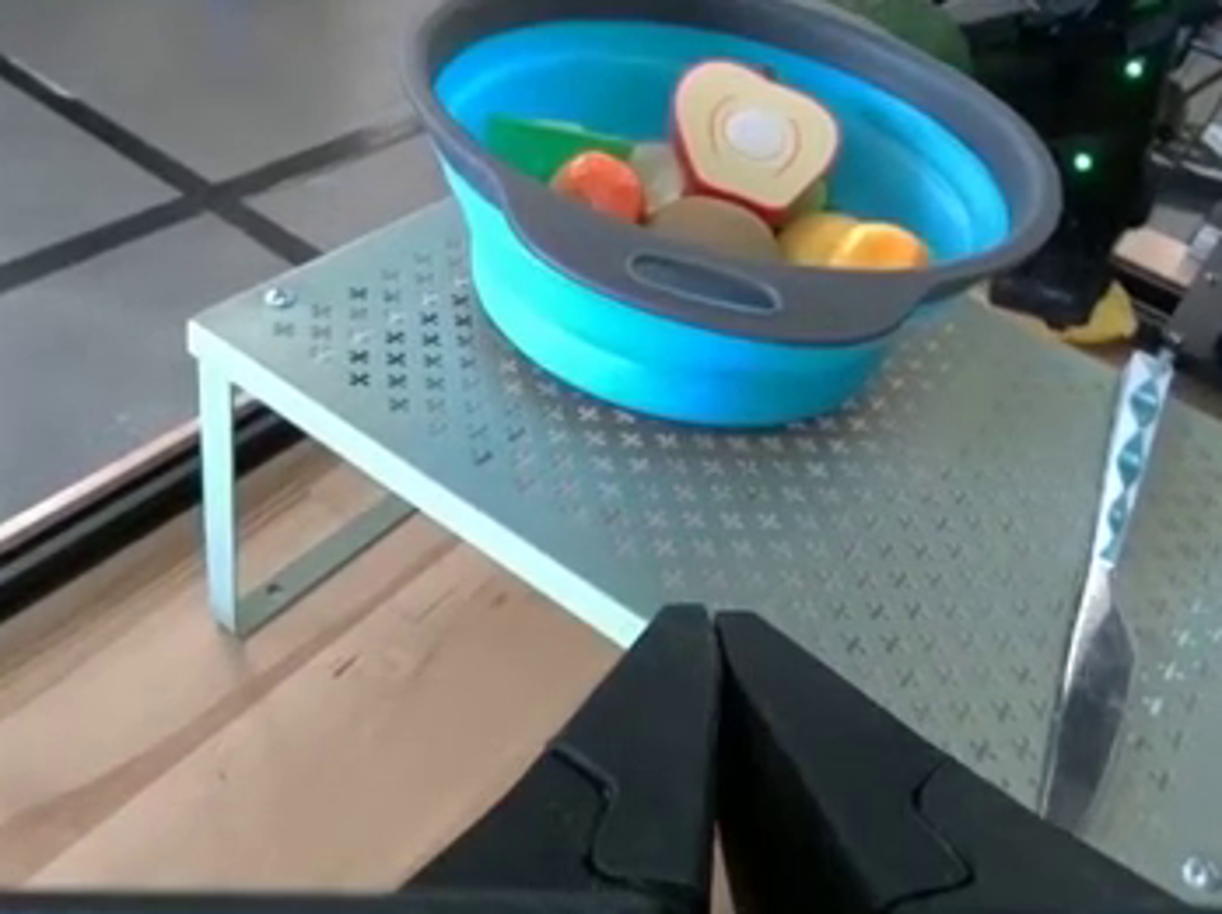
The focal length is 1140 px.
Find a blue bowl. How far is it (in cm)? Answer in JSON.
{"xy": [502, 54], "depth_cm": 37.3}
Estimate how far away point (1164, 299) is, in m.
0.766
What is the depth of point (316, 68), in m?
2.730
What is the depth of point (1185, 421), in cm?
39.6
